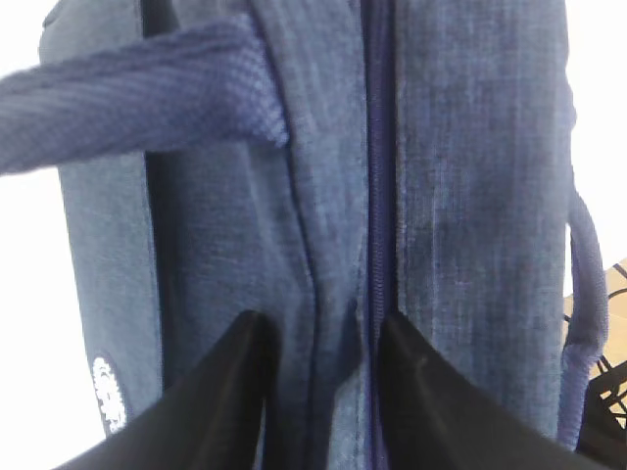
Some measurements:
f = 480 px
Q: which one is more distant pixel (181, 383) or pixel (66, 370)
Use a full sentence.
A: For pixel (181, 383) versus pixel (66, 370), the deeper object is pixel (66, 370).
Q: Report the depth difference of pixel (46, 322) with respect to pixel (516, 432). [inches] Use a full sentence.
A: Behind pixel (516, 432), at a greater camera distance, sits pixel (46, 322), by 7.3 inches.
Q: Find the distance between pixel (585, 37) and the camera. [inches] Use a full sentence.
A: From where the picture was taken, pixel (585, 37) is about 13.7 inches away.
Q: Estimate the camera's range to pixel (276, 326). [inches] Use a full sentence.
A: Relative to the camera, pixel (276, 326) sits at a depth of 4.1 inches.
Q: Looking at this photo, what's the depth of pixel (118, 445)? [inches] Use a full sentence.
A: The depth of pixel (118, 445) is 2.6 inches.
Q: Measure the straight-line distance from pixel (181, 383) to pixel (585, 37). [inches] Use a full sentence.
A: The real-world distance between pixel (181, 383) and pixel (585, 37) is approximately 14.8 inches.
